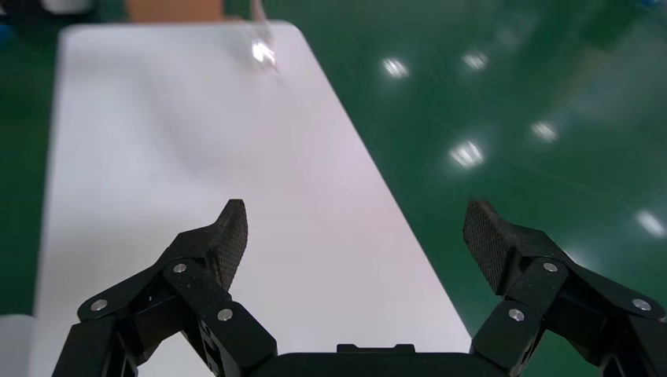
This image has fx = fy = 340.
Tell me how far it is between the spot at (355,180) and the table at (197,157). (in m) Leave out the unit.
0.307
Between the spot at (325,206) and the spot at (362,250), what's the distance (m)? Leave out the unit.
0.107
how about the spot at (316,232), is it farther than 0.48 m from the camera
yes
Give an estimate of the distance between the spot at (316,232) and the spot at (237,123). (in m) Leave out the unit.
0.299
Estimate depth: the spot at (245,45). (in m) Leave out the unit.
0.875
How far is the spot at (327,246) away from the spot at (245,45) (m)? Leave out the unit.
0.590
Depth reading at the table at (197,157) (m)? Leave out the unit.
0.652
